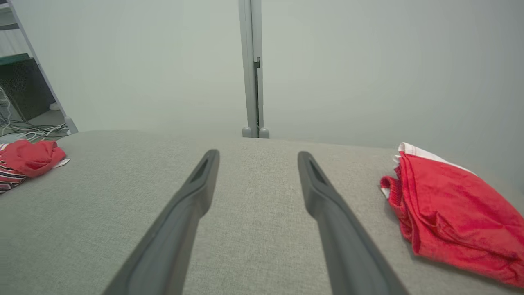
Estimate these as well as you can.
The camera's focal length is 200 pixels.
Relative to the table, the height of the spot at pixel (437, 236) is 0.9 inches.
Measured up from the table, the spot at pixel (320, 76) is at 2.9 inches.
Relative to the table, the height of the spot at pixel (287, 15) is 9.6 inches.
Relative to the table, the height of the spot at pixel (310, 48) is 6.2 inches.
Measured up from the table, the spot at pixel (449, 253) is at 0.7 inches.
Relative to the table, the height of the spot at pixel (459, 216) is 1.1 inches.
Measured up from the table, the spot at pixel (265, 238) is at 0.0 inches.
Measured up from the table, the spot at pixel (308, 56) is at 5.3 inches.
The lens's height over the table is 8.8 inches.
